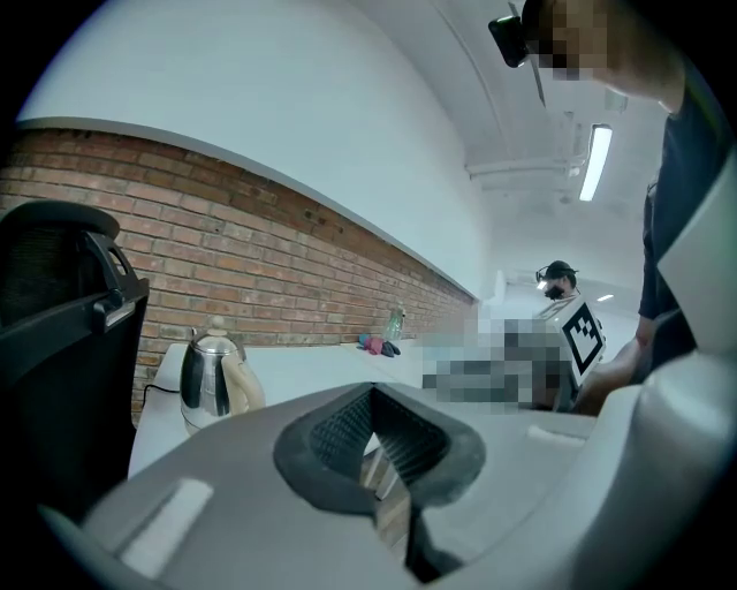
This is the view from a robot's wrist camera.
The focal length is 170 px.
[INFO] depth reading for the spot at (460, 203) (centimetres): 168.5
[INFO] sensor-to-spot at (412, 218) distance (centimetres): 109.5
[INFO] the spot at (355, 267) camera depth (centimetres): 100.1
